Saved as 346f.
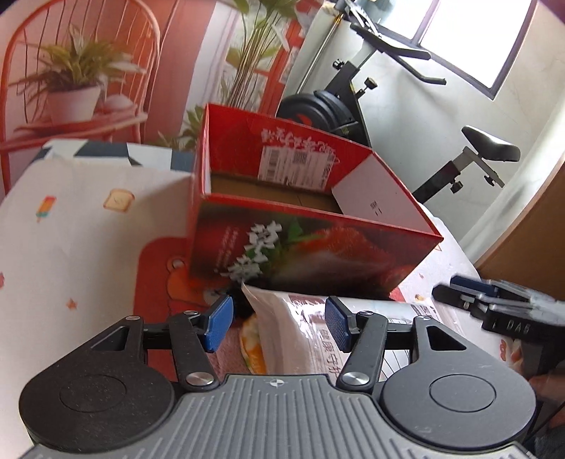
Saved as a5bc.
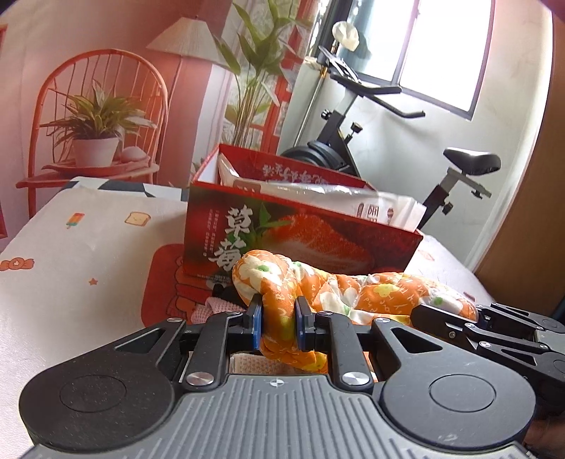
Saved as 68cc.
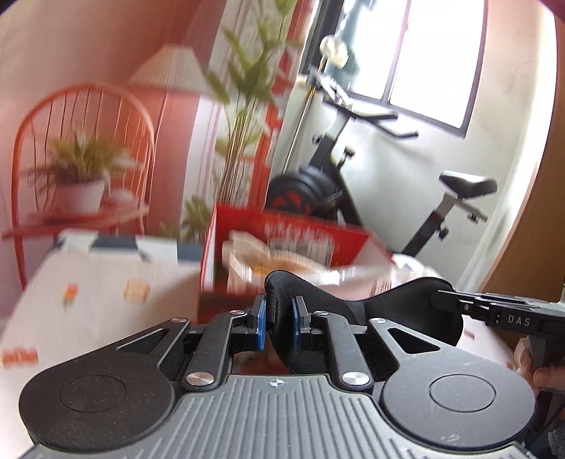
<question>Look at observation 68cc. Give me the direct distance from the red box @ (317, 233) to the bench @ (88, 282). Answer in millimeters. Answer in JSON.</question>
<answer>{"value_mm": 423}</answer>
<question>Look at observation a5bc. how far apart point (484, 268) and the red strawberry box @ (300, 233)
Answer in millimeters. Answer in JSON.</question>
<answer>{"value_mm": 611}</answer>
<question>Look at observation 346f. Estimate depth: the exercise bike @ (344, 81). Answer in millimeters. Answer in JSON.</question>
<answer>{"value_mm": 983}</answer>
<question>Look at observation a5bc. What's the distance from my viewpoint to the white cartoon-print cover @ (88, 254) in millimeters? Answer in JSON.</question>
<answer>{"value_mm": 300}</answer>
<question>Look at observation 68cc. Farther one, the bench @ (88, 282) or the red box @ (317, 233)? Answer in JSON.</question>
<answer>{"value": "red box"}</answer>
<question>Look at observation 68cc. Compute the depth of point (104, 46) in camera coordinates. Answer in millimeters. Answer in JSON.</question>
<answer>{"value_mm": 407}</answer>
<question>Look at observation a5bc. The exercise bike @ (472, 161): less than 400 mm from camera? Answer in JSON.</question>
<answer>{"value": false}</answer>
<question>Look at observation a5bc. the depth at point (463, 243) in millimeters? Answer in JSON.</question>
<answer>{"value_mm": 1054}</answer>
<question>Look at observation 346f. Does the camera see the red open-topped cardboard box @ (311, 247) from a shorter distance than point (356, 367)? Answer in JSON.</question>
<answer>{"value": false}</answer>
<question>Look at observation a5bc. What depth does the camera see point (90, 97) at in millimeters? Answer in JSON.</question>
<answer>{"value_mm": 502}</answer>
